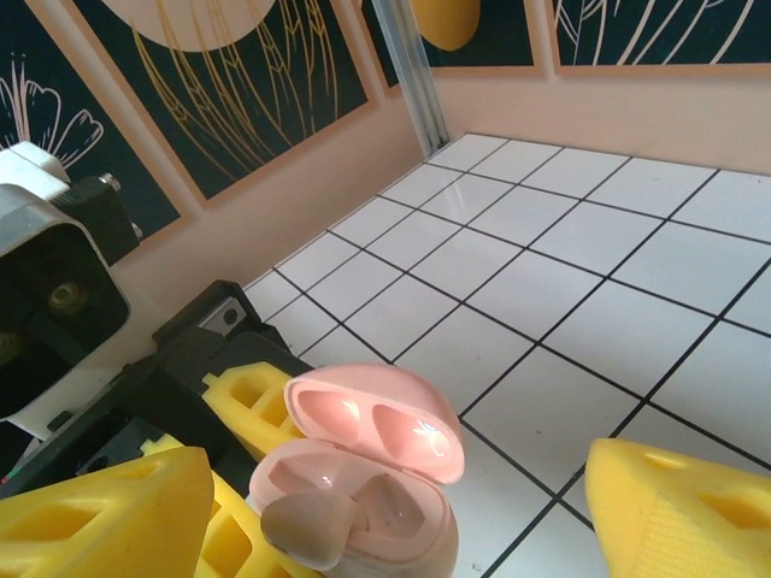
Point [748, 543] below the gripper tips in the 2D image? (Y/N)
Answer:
Y
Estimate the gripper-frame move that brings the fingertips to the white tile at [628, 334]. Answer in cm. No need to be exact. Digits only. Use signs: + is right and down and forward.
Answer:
+20, +13, +27
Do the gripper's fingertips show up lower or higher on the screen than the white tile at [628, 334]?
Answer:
lower
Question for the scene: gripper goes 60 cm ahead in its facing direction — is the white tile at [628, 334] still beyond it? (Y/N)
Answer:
N
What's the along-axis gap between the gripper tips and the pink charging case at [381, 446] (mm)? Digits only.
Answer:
11
